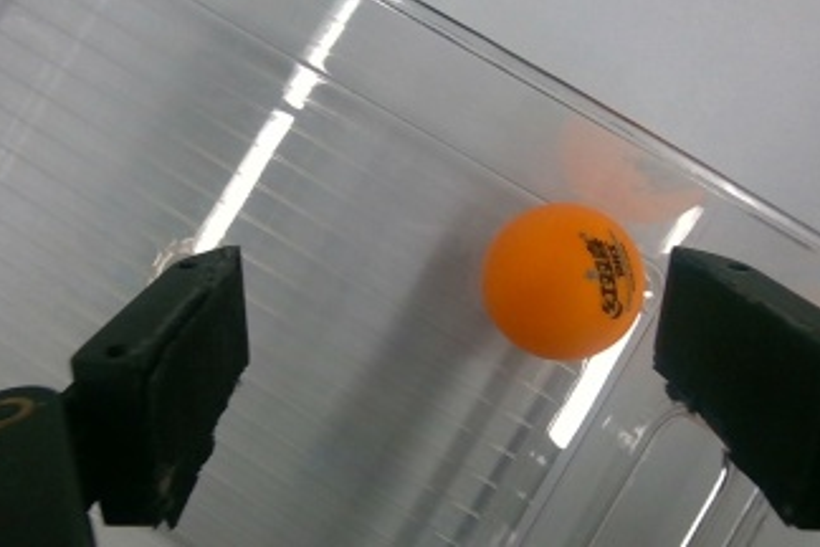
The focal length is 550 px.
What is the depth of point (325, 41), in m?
0.178
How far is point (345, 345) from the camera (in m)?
0.175
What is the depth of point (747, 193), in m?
0.170
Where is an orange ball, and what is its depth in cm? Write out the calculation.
Location: (563, 279)
Opposite edges: (506, 224), (619, 337)
Size in pixels = √((619 - 506)² + (337 - 224)²) = 160 px
True size ≈ 4.1 cm
Depth = focal length × true size / size in pixels = 550 × 4.1 / 160 = 14.1 cm
